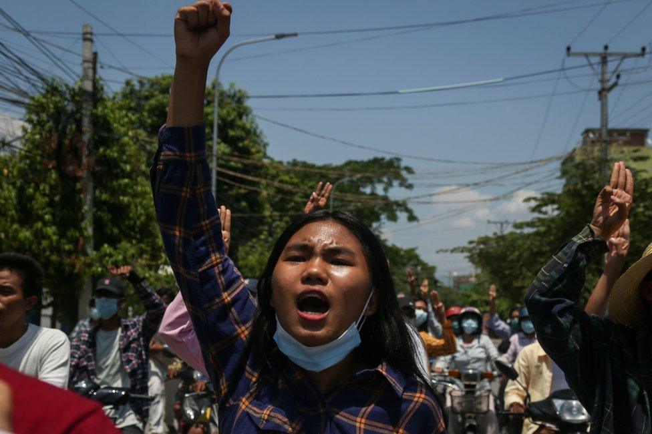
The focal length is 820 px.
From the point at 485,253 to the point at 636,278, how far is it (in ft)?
151

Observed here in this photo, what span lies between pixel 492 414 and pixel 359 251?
716cm

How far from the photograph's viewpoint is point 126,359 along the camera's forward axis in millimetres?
6348

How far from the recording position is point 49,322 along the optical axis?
2445 centimetres

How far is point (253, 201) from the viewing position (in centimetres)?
3319

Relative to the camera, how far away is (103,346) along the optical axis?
647cm

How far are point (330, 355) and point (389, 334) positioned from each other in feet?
0.85

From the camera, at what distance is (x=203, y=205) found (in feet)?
8.05

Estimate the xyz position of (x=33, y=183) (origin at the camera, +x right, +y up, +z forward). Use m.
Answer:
(-5.06, 0.57, 14.19)

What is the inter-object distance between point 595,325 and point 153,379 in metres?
8.05

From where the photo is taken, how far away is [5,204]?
13938mm

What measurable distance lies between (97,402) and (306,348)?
51.1 inches

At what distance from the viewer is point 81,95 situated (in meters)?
14.6

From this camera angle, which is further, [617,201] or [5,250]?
[5,250]

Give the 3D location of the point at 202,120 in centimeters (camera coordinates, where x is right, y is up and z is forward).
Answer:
(-36, 28, 240)

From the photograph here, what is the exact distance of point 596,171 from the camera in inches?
918

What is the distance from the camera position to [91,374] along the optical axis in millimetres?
6305

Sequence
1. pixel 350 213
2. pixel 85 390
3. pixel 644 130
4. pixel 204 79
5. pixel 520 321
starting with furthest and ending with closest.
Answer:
pixel 644 130, pixel 520 321, pixel 85 390, pixel 350 213, pixel 204 79

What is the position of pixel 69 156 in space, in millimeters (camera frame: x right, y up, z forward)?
(-4455, 1049, 14211)

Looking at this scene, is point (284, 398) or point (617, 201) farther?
point (617, 201)

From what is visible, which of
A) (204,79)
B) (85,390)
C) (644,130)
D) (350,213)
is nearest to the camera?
(204,79)

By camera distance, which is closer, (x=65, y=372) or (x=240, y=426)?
(x=240, y=426)

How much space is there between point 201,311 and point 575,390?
4.67 ft
